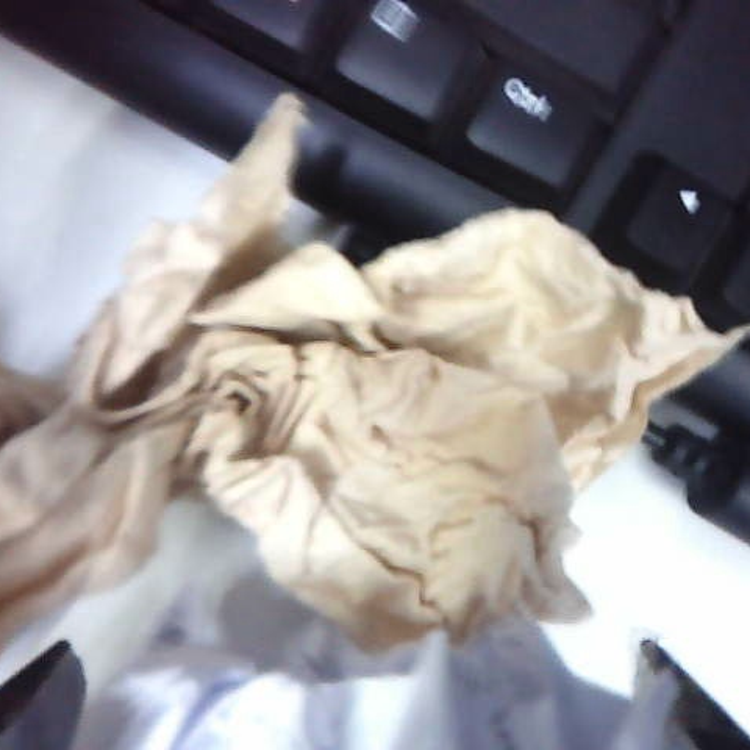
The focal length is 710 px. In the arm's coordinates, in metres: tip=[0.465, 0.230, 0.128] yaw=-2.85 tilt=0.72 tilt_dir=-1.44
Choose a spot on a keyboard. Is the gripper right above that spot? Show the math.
Keyboard: at (724, 141)
Spot straight below the gripper: (354, 632)
Error right in the image ~ 0.059 m
Error up in the image ~ 0.079 m
Image right, in the arm's axes = (cos(yaw), sin(yaw)) = (cos(-2.85), sin(-2.85)) = (-0.958, -0.287)
Image up, in the arm's axes = (-sin(yaw), cos(yaw)) = (0.287, -0.958)
Move = error right * image right + error up * image up = 0.059 * (-0.958, -0.287) + 0.079 * (0.287, -0.958) = (-0.034, -0.093) m
Goal = tip + move = (0.465, 0.230) + (-0.034, -0.093) = (0.431, 0.137) m
Length of the move = sqrt((-0.034)**2 + (-0.093)**2) = 0.099 m
Lined up (within 0.02 m)? 0.099 >= 0.02, so no
